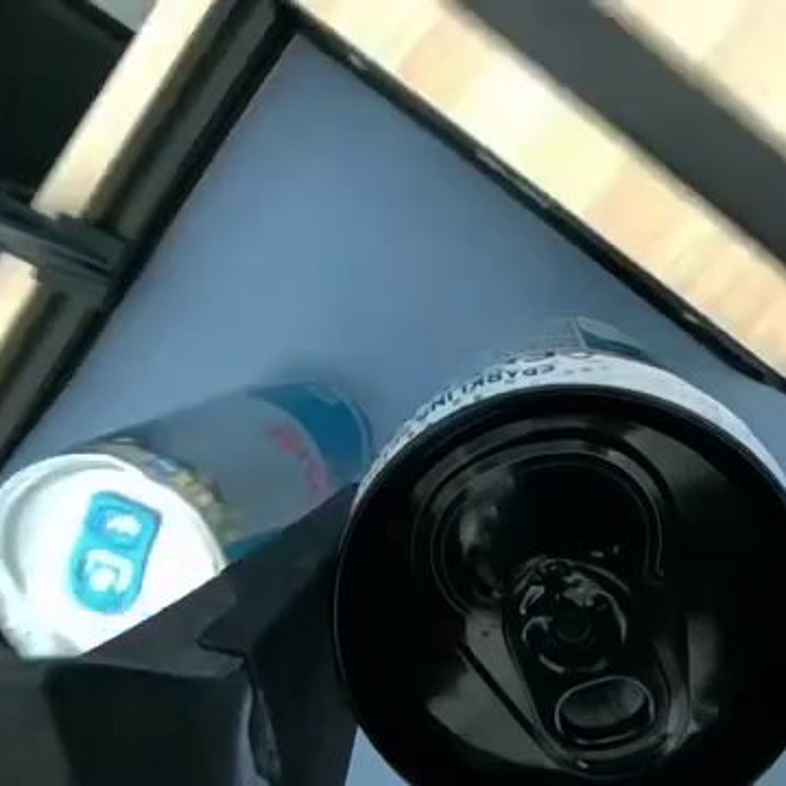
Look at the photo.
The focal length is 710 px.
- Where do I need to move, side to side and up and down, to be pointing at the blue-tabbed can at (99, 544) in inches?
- left by 3 inches, down by 1 inch
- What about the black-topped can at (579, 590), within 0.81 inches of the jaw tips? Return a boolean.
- false
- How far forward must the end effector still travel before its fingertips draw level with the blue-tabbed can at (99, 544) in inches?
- 1 inch
